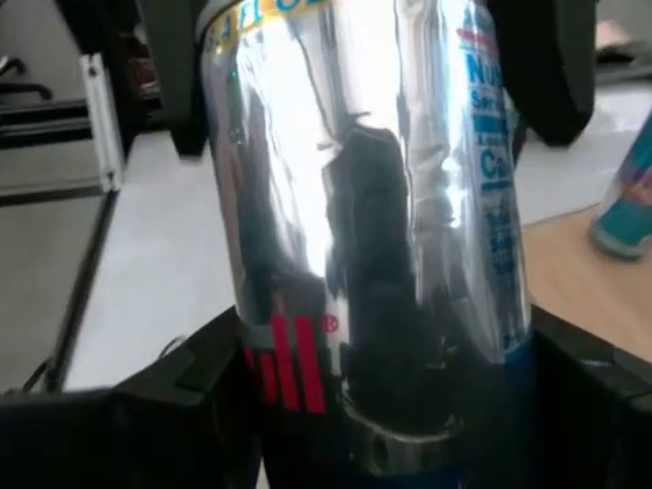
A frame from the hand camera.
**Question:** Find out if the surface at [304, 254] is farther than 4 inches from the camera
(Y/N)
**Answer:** N

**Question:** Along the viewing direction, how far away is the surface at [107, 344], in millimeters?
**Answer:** approx. 382 millimeters

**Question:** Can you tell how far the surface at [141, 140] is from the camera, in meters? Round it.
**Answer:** approx. 0.58 meters

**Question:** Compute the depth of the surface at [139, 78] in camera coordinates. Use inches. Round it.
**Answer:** approx. 22 inches

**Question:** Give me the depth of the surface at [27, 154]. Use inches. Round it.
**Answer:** approx. 74 inches

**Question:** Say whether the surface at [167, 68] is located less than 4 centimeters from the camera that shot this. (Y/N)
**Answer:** N

